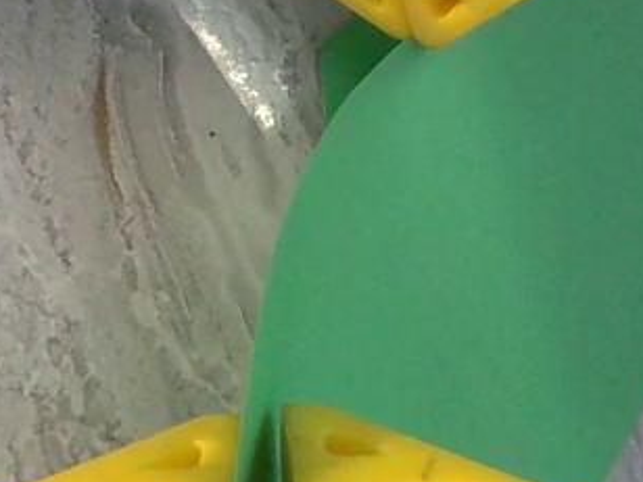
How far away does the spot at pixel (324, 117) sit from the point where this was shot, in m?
approx. 0.16 meters
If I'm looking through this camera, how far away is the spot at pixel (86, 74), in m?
approx. 0.14 meters
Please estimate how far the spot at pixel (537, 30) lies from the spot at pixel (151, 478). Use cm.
approx. 13 centimeters
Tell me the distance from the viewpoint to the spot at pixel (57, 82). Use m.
approx. 0.14 meters
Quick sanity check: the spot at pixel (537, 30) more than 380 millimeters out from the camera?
no
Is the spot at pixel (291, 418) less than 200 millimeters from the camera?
yes
